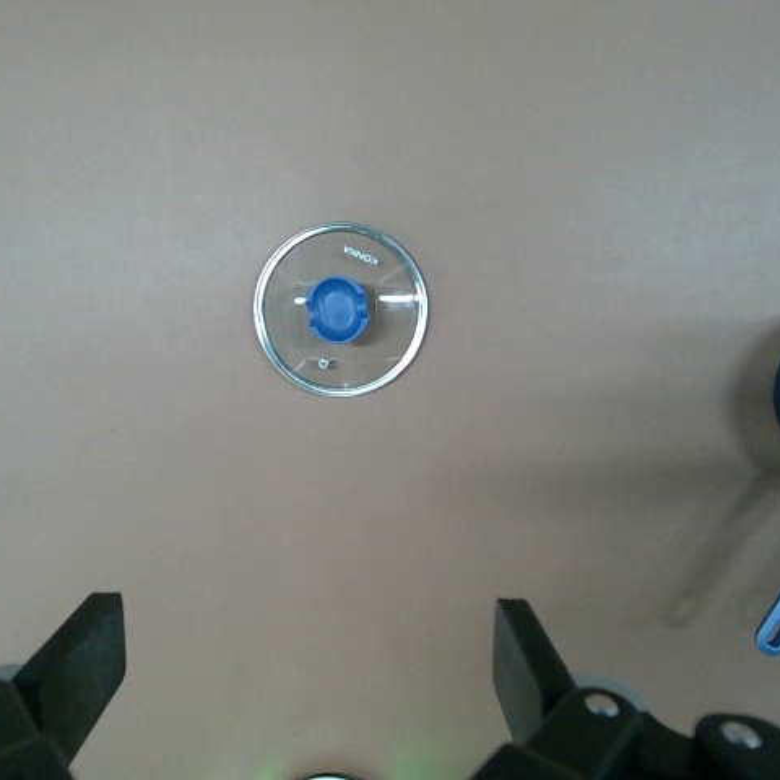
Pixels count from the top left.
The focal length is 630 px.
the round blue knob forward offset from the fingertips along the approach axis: 42.6 centimeters
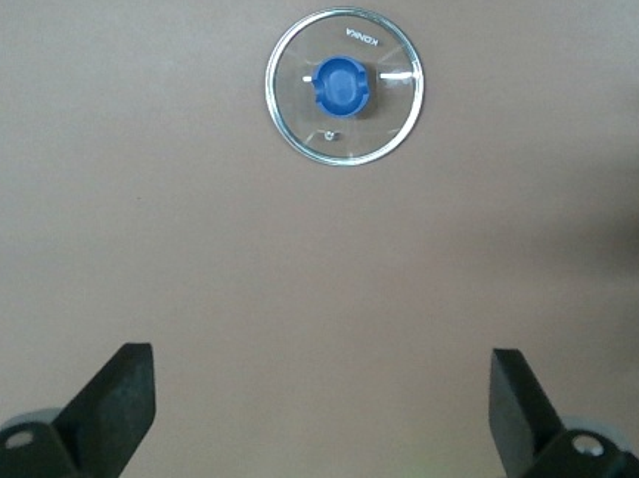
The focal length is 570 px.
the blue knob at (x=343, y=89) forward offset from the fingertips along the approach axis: 42.4 centimeters
